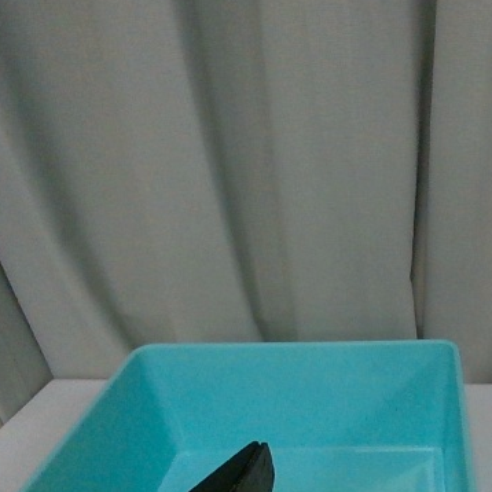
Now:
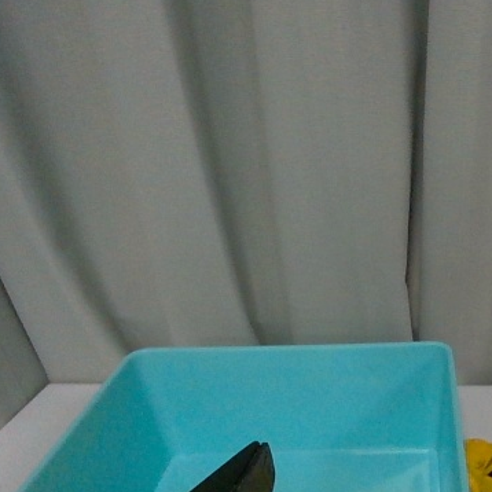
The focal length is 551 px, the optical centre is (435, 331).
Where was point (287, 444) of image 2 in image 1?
[291, 442]
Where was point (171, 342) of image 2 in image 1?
[175, 339]
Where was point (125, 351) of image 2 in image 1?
[130, 347]
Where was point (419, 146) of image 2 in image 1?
[426, 144]
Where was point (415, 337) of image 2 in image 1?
[420, 335]
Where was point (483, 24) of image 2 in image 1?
[491, 22]
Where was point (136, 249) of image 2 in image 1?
[141, 245]
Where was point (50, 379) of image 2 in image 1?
[54, 375]
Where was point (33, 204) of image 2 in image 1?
[39, 199]
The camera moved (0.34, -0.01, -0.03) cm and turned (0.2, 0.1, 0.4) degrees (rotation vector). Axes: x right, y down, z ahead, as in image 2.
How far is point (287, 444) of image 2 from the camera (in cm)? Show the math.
In image 1: (291, 442)
Lens distortion: small
Corrected for the turn = (291, 442) rotated by (-0.2, -0.1, -0.4) degrees = (291, 445)
Shift in x = 291 − 287 = 4 px, too small to triangulate
Estimated depth ≈ 44.7 cm
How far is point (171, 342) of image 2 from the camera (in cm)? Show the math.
In image 1: (175, 339)
Lens distortion: small
Corrected for the turn = (175, 339) rotated by (-0.2, -0.1, -0.4) degrees = (174, 343)
Shift in x = 174 − 171 = 3 px, too small to triangulate
Estimated depth ≈ 51.1 cm
